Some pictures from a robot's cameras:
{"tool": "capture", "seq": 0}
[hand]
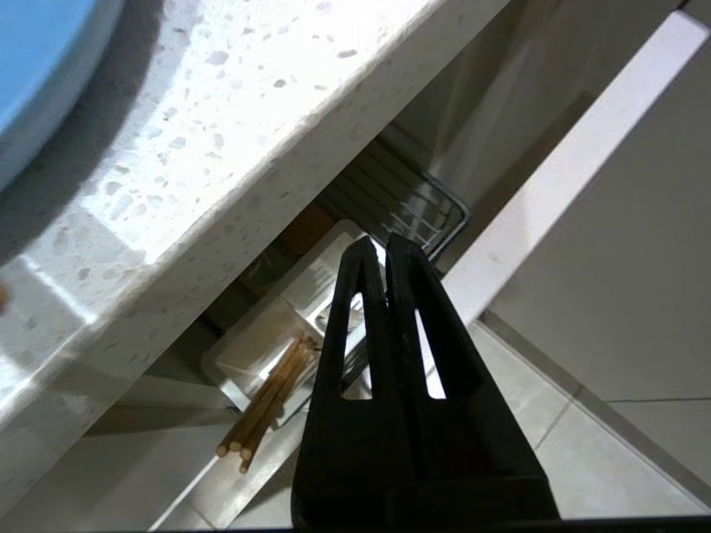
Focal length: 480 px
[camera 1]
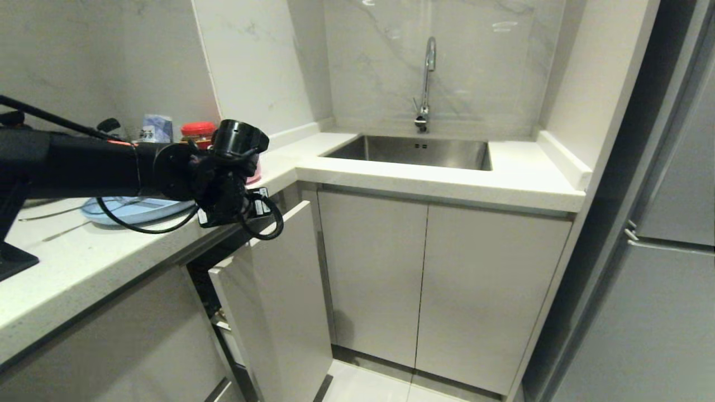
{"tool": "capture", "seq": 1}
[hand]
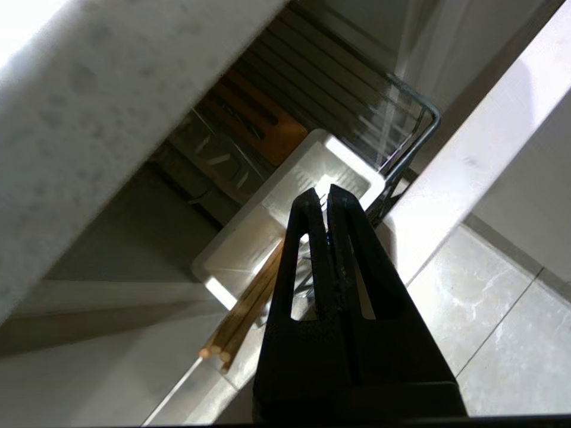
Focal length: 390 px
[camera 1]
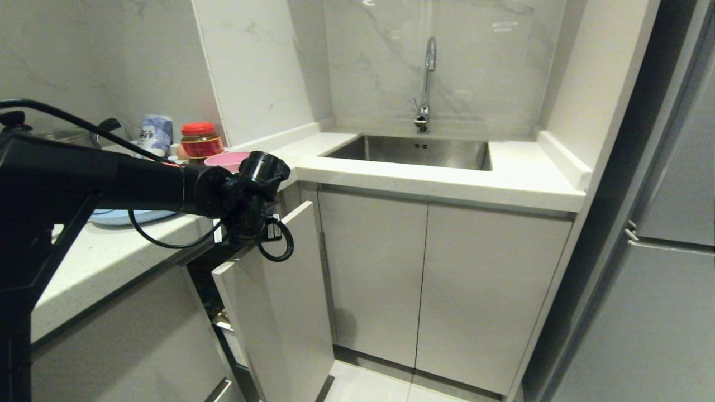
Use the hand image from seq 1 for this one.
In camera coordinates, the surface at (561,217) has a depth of 545 mm.
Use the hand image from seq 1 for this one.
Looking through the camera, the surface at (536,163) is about 483 mm away.
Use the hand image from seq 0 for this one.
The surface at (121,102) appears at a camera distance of 128 mm.
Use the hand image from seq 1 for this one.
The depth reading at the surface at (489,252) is 812 mm.
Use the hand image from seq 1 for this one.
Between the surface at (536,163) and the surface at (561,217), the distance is 123 mm.
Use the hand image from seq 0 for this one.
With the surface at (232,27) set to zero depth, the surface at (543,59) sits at 237 mm.
